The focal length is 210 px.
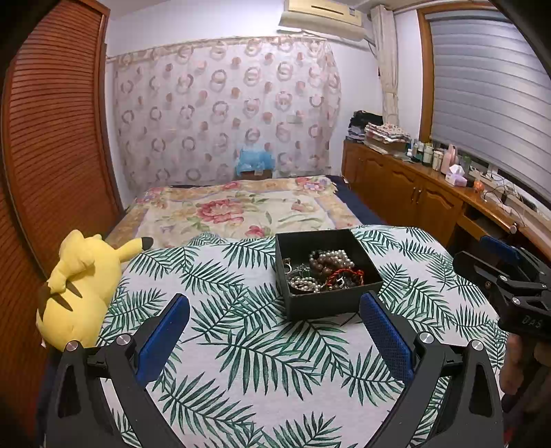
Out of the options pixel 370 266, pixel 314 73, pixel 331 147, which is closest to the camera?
pixel 370 266

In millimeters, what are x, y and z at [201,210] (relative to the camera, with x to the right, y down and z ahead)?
(-416, -141, 1153)

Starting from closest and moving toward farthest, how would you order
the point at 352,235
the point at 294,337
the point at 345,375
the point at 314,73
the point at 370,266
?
the point at 345,375 < the point at 294,337 < the point at 370,266 < the point at 352,235 < the point at 314,73

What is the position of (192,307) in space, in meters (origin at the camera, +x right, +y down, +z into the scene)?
(-0.119, 0.106, 0.278)

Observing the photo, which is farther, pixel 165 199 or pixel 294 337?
pixel 165 199

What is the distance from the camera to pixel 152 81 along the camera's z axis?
53.40 inches

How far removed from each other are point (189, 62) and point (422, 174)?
2.178 m

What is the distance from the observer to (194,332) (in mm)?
244

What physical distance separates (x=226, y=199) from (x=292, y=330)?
1.110 meters

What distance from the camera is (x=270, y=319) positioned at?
26.9cm

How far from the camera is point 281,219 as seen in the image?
41.59 inches

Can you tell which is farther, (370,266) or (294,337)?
(370,266)

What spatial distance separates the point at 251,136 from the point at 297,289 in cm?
196.5

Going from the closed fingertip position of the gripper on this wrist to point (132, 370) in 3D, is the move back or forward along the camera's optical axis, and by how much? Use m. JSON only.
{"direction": "back", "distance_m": 0.083}

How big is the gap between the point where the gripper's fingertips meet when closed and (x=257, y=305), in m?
0.171

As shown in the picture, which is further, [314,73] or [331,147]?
[331,147]

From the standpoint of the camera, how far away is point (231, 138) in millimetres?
1889

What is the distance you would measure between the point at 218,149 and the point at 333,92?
4.346 ft

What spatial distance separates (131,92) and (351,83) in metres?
2.245

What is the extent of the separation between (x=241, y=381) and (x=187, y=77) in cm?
219.0

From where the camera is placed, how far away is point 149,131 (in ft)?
5.312

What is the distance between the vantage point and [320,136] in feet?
6.516

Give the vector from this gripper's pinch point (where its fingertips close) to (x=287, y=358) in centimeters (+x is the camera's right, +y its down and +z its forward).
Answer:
(1.5, 11.3, 9.0)

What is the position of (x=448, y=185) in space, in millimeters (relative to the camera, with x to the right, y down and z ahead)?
(1078, -303, 962)

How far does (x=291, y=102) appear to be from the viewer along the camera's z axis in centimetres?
178.1

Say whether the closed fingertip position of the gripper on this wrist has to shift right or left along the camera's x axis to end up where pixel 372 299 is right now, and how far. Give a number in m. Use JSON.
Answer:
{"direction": "right", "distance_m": 0.051}

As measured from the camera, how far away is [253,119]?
183.3 cm
